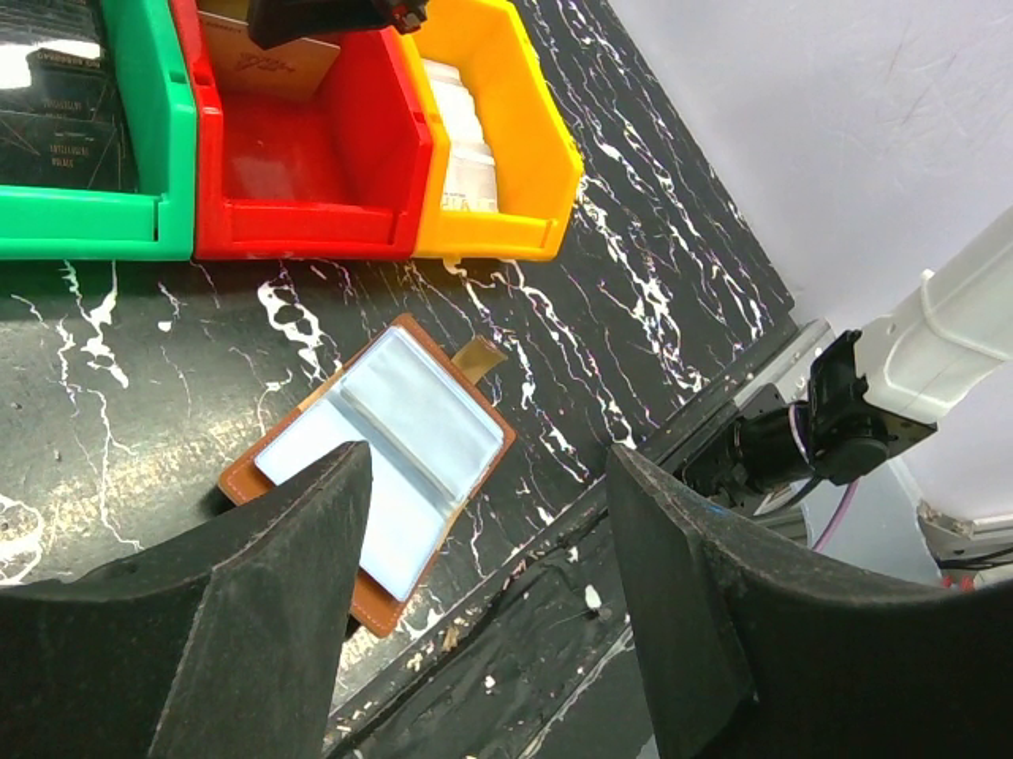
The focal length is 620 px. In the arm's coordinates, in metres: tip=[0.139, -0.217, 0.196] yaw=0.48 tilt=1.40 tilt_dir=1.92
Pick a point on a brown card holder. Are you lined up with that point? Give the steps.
Brown card holder: pixel (377, 609)
Going straight down, the gripper lands at: (256, 576)
Error right in the image ≈ 0.049 m
Error up in the image ≈ -0.013 m
Image right, in the arm's axes = (cos(yaw), sin(yaw)) = (cos(0.48), sin(0.48)) = (0.887, 0.462)
Image up, in the arm's axes = (-sin(yaw), cos(yaw)) = (-0.462, 0.887)
Move = error right × image right + error up × image up = 0.049 × (0.887, 0.462) + (-0.013) × (-0.462, 0.887) = (0.049, 0.011) m
Target = tip + move = (0.139, -0.217) + (0.049, 0.011) = (0.188, -0.206) m
Length of the move = √(0.049² + 0.011²) = 0.050 m
Lined up (within 0.02 m)? 0.050 ≥ 0.02, so no
